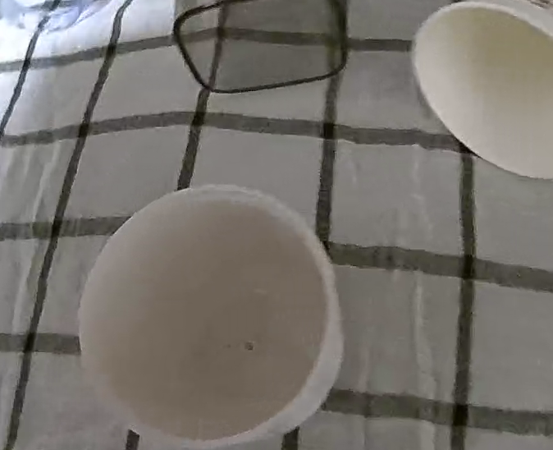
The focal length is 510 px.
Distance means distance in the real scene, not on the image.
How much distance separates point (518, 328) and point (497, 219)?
0.043 meters

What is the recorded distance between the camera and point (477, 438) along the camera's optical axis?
0.506 feet

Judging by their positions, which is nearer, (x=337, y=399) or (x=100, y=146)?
(x=337, y=399)

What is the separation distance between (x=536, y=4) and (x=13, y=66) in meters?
0.281

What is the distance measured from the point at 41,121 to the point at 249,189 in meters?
0.130

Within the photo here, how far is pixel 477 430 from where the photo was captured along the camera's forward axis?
0.510 feet

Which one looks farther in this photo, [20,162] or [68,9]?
[68,9]

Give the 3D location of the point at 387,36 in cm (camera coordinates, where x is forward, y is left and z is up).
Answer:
(22.9, -5.3, 9.2)

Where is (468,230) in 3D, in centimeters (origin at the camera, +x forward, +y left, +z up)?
(18.5, -7.3, 0.0)

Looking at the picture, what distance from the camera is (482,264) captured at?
17.9 centimetres

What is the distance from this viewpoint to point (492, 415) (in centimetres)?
15.6

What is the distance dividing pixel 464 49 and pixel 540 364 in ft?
0.382

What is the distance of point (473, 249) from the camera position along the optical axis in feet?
0.595

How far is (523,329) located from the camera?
0.166 m

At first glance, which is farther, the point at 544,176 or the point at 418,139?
the point at 418,139

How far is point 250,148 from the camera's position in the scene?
0.710 feet

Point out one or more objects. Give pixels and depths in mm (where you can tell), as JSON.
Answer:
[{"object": "white cup", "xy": [209, 321]}, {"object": "checked cloth", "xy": [541, 330], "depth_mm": 165}, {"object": "patterned paper cup", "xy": [525, 76], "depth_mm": 159}]

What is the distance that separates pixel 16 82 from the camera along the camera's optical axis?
270 millimetres
